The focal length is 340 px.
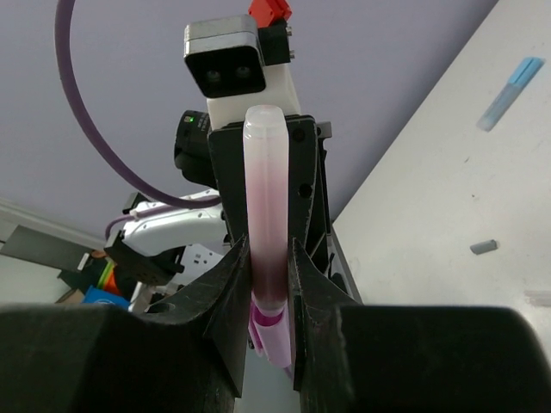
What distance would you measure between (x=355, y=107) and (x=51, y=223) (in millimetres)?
772

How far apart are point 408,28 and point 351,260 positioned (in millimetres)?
490

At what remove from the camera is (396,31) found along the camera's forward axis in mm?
682

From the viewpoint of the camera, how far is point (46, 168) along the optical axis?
2.458 ft

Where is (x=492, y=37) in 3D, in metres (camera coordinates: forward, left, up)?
(0.601, -0.379, 0.301)

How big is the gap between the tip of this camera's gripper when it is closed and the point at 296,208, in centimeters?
5.1

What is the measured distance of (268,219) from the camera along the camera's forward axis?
0.12 meters

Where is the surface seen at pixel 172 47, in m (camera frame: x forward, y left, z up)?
(0.651, 0.212, 0.304)

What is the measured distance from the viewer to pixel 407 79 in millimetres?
733

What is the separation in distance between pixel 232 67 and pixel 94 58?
599 mm

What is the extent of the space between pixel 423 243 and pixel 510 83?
0.28 meters

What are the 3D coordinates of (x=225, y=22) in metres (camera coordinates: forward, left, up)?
(0.182, 0.030, 0.099)

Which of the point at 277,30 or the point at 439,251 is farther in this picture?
the point at 439,251

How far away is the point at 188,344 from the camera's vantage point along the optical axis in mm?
62

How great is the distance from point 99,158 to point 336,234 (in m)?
0.57

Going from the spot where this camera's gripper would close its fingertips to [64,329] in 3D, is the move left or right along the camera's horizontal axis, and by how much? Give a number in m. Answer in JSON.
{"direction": "left", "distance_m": 0.017}

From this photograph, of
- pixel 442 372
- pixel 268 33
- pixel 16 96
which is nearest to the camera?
pixel 442 372

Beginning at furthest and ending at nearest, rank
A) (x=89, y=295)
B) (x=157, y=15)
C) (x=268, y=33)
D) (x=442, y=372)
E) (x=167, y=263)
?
(x=89, y=295), (x=157, y=15), (x=167, y=263), (x=268, y=33), (x=442, y=372)

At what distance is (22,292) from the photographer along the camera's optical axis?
256.4cm

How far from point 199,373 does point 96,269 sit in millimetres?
2971

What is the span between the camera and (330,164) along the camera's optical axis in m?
0.82

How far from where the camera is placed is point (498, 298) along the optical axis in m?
0.41

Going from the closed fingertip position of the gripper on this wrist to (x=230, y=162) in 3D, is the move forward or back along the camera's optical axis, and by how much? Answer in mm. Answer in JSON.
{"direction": "forward", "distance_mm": 51}

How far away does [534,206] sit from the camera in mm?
417

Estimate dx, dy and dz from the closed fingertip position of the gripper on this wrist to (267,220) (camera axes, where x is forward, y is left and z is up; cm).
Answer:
(-3.0, 0.0, 1.3)

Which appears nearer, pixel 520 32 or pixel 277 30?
pixel 277 30
